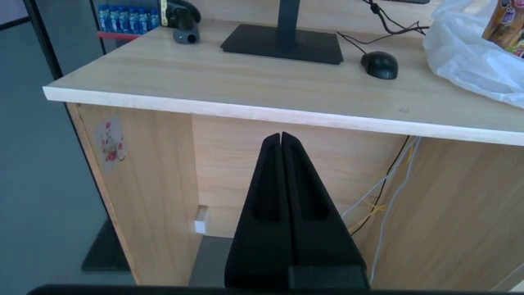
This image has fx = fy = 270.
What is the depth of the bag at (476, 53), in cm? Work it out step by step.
True span ≈ 12.6 cm
Edge pixels: (426, 53), (510, 53)
Span in the image = 510 - 426 = 84 px
Distance from the camera = focal length × true span / span in the image = 270 × 12.6 / 84 = 40.5 cm
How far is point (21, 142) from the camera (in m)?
1.563
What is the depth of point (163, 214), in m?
0.678
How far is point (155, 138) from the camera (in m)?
0.586
